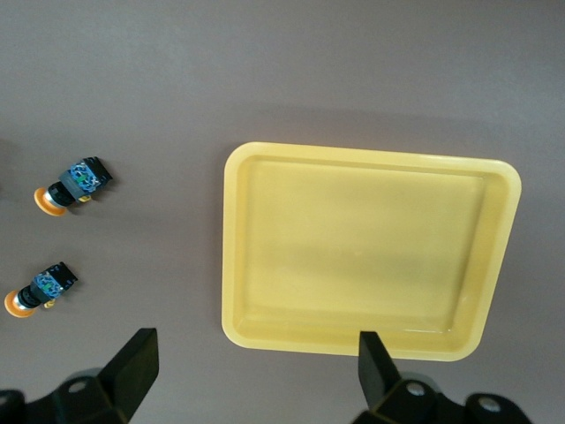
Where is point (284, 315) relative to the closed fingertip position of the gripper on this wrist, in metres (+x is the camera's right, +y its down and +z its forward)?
(0.011, 0.079, 0.298)

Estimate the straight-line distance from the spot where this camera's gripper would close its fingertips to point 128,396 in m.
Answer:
0.063

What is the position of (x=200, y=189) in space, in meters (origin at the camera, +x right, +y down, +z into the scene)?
(-0.102, -0.029, 0.417)

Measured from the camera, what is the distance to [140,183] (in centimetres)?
41.6

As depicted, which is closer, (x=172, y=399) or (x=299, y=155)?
(x=299, y=155)

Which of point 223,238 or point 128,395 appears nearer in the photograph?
point 128,395

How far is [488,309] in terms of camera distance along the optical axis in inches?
16.61

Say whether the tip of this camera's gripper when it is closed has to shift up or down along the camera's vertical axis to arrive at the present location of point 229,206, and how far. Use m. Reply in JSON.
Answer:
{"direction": "up", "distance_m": 0.068}

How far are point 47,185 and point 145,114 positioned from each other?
157mm

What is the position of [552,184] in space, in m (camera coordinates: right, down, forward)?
(0.321, -0.035, 0.406)

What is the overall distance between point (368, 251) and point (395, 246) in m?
0.034

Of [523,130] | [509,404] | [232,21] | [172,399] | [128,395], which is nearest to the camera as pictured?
[509,404]

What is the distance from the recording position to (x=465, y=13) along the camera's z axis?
14.05 inches

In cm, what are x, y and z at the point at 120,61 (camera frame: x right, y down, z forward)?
(-18.3, -16.9, 37.7)

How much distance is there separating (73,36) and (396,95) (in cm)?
36.2

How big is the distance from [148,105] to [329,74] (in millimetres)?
208

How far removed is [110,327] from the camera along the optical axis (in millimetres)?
475

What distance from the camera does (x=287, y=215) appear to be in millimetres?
422

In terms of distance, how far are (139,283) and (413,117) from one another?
0.402 meters

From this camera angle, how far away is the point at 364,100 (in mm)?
383

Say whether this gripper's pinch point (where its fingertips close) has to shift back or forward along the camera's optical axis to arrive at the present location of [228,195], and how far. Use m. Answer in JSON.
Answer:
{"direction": "forward", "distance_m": 0.222}

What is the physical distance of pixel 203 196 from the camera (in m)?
0.419

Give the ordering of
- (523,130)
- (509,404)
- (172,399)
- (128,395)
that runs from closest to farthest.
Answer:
1. (509,404)
2. (128,395)
3. (523,130)
4. (172,399)

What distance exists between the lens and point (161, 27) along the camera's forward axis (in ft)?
1.202

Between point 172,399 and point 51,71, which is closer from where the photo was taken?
point 51,71

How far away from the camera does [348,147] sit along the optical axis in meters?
0.398

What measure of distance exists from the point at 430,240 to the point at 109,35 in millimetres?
442
